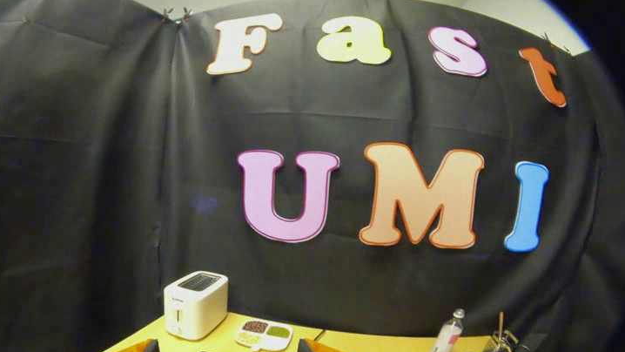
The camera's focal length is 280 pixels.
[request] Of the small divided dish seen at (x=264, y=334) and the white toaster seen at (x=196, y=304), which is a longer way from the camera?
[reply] small divided dish
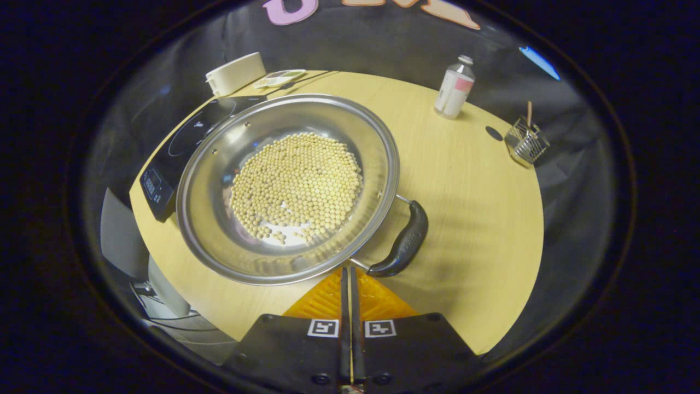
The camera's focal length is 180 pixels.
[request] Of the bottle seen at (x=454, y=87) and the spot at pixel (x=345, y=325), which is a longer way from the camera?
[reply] bottle seen at (x=454, y=87)
